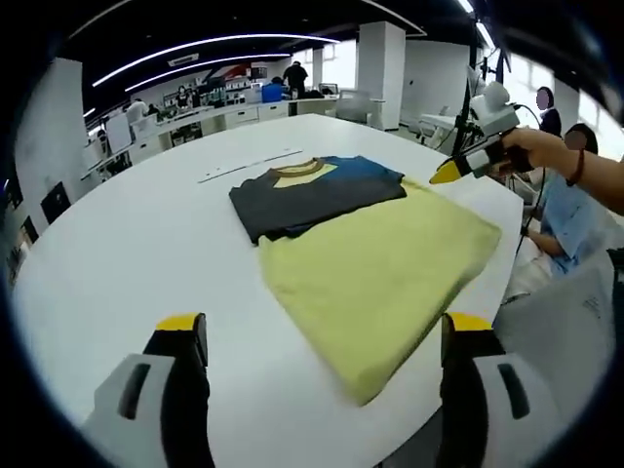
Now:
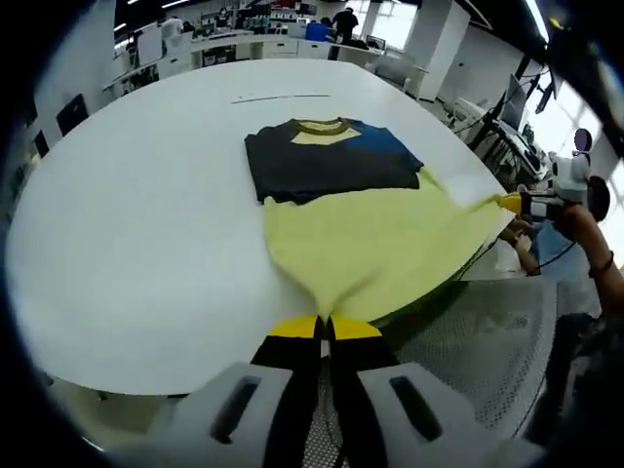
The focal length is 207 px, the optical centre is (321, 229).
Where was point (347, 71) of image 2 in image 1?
[309, 121]
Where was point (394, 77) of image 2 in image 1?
[356, 117]
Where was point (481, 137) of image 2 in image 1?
[459, 144]
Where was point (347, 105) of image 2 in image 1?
[322, 155]
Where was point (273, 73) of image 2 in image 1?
[238, 141]
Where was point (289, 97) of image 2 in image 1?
[259, 162]
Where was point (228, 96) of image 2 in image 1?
[196, 173]
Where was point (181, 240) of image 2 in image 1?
hidden
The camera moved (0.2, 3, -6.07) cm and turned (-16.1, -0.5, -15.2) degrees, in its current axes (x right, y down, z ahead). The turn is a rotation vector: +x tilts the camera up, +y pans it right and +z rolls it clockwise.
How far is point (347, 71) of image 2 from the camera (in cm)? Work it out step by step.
In image 1: (309, 121)
Lens distortion: too large to triangulate
Estimated depth ~ 77.2 cm
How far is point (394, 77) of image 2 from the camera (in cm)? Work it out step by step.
In image 1: (356, 117)
Lens distortion: too large to triangulate
Estimated depth ~ 209.9 cm
